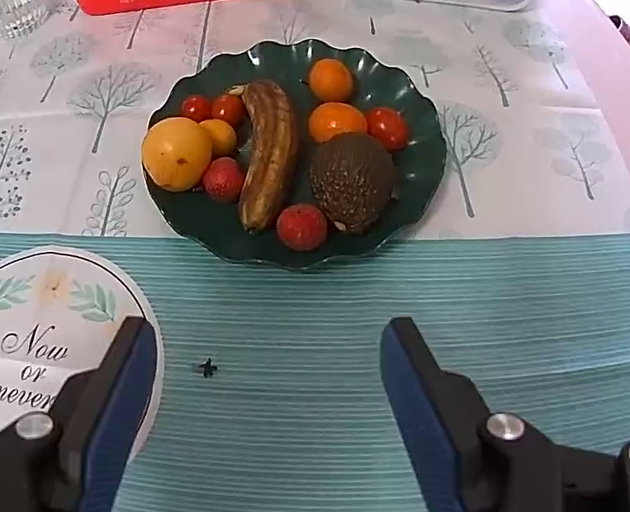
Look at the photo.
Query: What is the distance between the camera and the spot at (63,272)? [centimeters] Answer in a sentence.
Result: Looking through the camera, the spot at (63,272) is about 35.7 centimeters away.
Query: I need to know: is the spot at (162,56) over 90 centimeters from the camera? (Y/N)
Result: N
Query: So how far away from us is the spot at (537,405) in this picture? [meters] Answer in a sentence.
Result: The distance from the camera to the spot at (537,405) is 0.308 meters.
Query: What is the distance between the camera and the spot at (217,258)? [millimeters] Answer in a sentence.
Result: The camera is separated from the spot at (217,258) by 366 millimeters.
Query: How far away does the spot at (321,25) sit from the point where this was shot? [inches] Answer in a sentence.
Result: From the lens, the spot at (321,25) is about 19.8 inches away.
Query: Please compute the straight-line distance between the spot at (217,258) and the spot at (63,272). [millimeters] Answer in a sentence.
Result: The actual distance between the spot at (217,258) and the spot at (63,272) is close to 123 millimeters.
